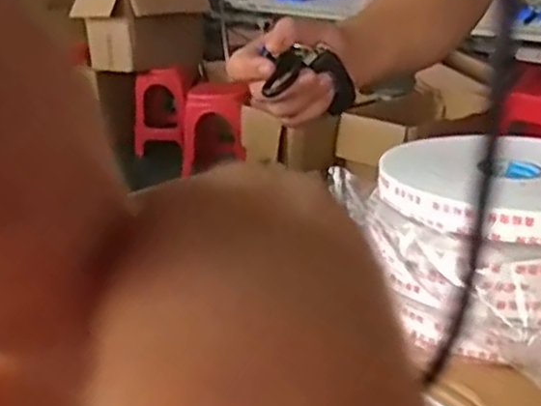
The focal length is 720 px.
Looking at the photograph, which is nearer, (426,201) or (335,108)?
(426,201)

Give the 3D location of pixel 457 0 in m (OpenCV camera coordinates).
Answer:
(0.204, -0.221, 0.791)

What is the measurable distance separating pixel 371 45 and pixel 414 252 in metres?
0.32

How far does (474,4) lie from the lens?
0.81 metres

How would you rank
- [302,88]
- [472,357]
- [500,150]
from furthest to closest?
[302,88], [500,150], [472,357]

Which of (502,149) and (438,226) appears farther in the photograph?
(502,149)

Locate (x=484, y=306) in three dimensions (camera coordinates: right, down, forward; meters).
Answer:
(0.127, 0.062, 0.425)

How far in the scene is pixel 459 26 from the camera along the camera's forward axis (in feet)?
2.65

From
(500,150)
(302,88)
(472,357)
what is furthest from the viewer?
(302,88)

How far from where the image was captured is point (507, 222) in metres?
0.41

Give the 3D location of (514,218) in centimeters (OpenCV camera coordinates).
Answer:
(13.9, 0.9, 41.0)

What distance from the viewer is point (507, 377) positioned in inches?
17.38

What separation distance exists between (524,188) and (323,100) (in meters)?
0.22

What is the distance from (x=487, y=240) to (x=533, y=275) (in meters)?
0.03

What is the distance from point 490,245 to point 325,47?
0.892 ft

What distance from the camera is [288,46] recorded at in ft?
1.97

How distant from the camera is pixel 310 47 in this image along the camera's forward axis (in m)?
0.61

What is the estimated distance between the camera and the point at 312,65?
611 millimetres

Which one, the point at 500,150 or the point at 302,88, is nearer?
the point at 500,150

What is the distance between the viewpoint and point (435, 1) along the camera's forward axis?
0.77 meters

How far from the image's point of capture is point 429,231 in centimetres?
42.1

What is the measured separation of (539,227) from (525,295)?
4.1 cm

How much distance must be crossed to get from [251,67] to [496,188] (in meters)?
0.23
